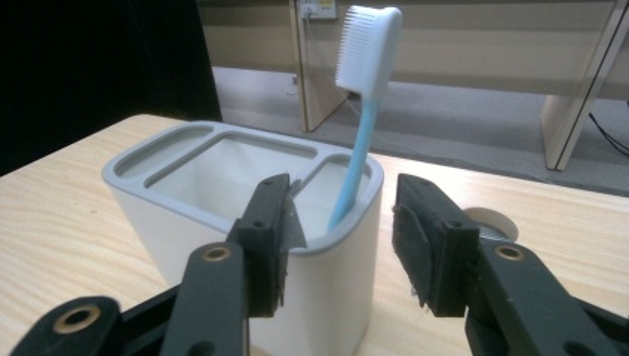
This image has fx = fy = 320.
Camera distance of pixel [270, 307]?
a. 75 mm b. 144 mm
Answer: a
Along the viewing direction, how far away is the holder at [193, 193]?
a. 206 mm b. 96 mm c. 141 mm d. 301 mm
Answer: a
Let me know the depth of pixel [476, 312].
a. 15 mm b. 32 mm c. 150 mm d. 70 mm
Answer: d
Which is the more faraway one, pixel [389, 267] or pixel [227, 94]?
a. pixel [227, 94] b. pixel [389, 267]
Answer: a
